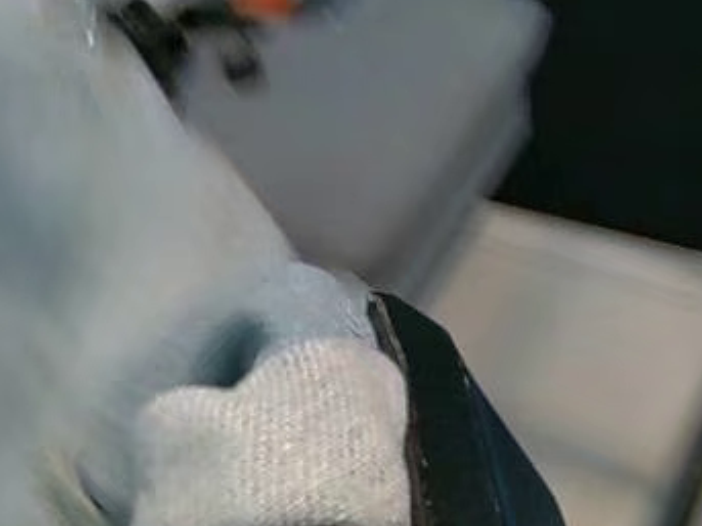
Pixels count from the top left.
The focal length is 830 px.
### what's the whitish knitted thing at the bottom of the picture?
looks like a knit glove or similar fabric

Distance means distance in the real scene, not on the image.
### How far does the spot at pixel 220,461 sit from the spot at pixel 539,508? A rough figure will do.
About 3 centimeters

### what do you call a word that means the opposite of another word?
an antonym

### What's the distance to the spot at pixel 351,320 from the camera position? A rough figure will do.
About 8 centimeters

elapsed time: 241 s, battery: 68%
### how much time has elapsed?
241 seconds have elapsed.

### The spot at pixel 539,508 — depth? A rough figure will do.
About 7 centimeters

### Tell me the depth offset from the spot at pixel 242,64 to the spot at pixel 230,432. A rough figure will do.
About -91 centimeters

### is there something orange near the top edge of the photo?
yes, there is

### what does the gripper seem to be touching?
it seems to be up against some pale bluish material.

